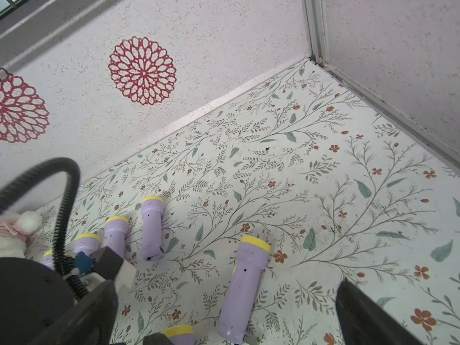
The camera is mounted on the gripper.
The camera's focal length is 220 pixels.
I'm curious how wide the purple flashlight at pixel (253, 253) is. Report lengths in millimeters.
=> About 36 millimeters, judging by the image.
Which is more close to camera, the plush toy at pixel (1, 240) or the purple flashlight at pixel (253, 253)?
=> The purple flashlight is the nearer one.
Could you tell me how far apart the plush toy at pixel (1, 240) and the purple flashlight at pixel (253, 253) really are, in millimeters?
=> Approximately 660 millimeters.
